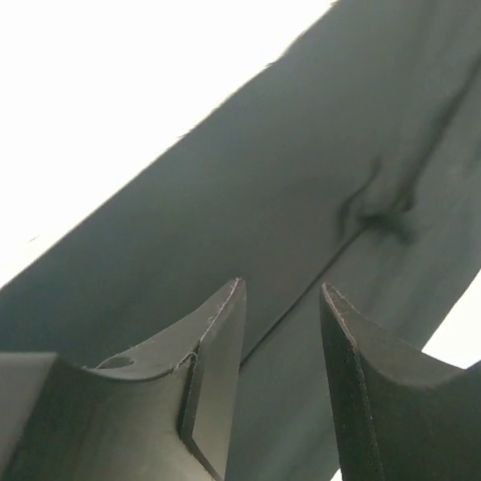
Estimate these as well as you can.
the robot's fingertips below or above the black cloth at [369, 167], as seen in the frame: below
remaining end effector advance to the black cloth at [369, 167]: 132 mm
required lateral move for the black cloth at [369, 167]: right
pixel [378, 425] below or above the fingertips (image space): below
